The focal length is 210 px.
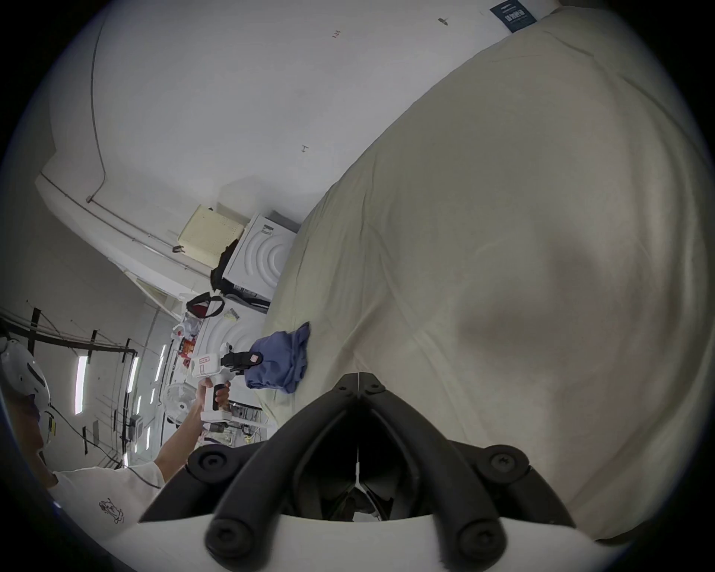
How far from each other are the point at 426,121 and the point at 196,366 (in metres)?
0.919

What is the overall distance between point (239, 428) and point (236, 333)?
2524mm

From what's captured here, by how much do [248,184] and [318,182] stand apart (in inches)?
22.20

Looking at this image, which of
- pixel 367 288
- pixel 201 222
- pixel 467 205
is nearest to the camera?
pixel 467 205

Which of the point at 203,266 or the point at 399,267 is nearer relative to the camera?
the point at 399,267

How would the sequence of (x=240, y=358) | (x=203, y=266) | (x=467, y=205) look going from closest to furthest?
(x=467, y=205) → (x=240, y=358) → (x=203, y=266)

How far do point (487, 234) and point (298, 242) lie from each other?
3.624 feet

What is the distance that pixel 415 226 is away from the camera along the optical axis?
0.999 feet

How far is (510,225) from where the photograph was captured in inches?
6.76

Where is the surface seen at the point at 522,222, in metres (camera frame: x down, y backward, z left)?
(-0.062, -0.160, -0.162)

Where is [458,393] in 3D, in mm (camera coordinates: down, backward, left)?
(96, -159, -90)

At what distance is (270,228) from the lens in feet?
4.696

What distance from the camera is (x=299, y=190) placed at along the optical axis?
1.329 m

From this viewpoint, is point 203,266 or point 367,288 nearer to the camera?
point 367,288

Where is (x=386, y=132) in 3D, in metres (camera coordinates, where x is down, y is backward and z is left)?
(-0.637, -0.720, -0.120)

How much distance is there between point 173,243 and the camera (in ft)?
5.386

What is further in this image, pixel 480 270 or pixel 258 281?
pixel 258 281

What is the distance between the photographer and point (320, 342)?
421 mm

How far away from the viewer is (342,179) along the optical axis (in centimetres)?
96.6

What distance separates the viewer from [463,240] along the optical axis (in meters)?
0.220

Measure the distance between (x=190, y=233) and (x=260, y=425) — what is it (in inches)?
73.45

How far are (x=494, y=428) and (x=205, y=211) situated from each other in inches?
78.04

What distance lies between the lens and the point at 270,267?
52.71 inches
